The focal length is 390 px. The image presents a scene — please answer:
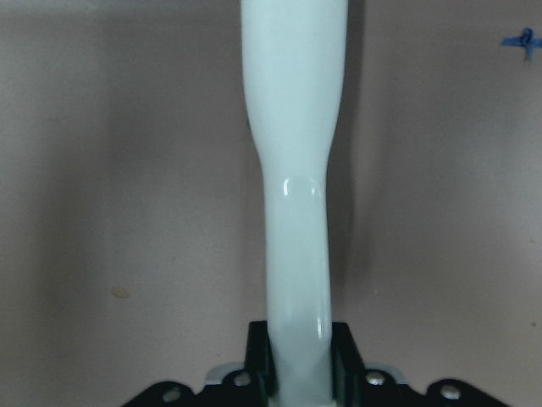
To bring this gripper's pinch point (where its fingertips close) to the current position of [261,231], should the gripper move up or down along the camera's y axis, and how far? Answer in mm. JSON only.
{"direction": "up", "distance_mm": 42}

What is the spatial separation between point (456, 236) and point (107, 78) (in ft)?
0.71

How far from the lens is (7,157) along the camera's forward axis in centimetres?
20.4

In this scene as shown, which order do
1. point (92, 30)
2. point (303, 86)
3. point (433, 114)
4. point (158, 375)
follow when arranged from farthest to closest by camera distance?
1. point (158, 375)
2. point (433, 114)
3. point (92, 30)
4. point (303, 86)

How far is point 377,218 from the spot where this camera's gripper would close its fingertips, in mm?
99

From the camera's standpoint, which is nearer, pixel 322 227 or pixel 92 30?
pixel 322 227

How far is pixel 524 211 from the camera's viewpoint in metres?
0.24

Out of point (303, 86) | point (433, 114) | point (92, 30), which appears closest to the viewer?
point (303, 86)

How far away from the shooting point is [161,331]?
0.771 feet

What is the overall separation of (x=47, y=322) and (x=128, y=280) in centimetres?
5.4

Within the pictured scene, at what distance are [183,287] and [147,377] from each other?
0.209 feet

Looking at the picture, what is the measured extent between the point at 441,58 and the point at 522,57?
0.153 ft

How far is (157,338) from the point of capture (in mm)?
236

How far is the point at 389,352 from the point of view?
0.25 meters

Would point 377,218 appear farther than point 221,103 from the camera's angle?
Yes

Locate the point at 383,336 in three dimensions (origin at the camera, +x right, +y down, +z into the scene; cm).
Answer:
(7.0, 8.3, 25.0)

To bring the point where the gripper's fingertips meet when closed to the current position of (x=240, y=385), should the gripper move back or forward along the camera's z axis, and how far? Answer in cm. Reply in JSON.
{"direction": "back", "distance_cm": 5.0}

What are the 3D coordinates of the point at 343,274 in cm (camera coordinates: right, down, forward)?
(4.2, 4.2, 23.7)

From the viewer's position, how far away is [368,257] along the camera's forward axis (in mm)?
236

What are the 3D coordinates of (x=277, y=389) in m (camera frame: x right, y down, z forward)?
(0.001, 0.066, 0.141)

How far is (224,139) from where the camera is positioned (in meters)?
0.21

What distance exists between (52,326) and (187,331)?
78 mm

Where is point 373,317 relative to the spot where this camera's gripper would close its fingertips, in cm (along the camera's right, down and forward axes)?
(5.1, 1.3, 8.6)

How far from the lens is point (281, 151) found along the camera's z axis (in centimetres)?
14.8

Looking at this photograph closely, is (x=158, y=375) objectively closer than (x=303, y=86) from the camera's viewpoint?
No

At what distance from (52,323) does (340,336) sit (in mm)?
175

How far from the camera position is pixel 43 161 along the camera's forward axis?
0.677 ft
